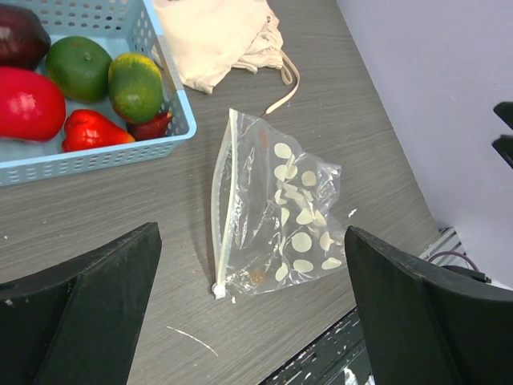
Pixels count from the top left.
the fruit near column 77, row 62 lateral offset from the fingertips: Left: 20.3 cm
the bag near column 278, row 238 lateral offset from the fingertips: Right: 3.2 cm
the fruit near column 77, row 62 depth along approach from the gripper tips: 25.8 cm
the bag near column 278, row 238 approach depth from fingertips: 14.9 cm
